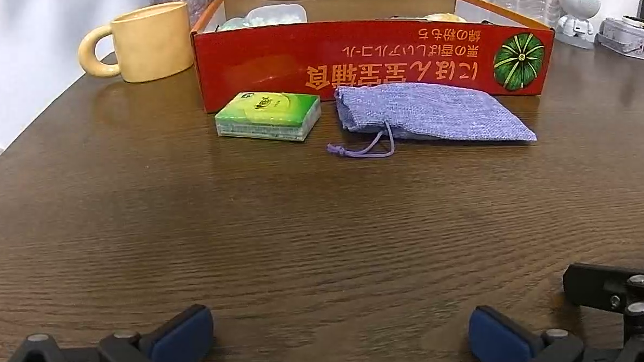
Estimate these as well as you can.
1. Would the horizontal pixel coordinate of the centre be smaller than that of the purple drawstring pouch at pixel (428, 113)?
yes
2. After mirroring the image horizontally, which of the two has the larger x coordinate, the yellow mug at pixel (144, 42) or the purple drawstring pouch at pixel (428, 113)?
the yellow mug
3. When handing tools across in bottom-to-top image order, which of the green tissue pack at pixel (269, 116) or the yellow mug at pixel (144, 42) passes over first?
the green tissue pack
4. To remove the yellow mug at pixel (144, 42) from the shot by discarding one half, right or left, which half goes?
left
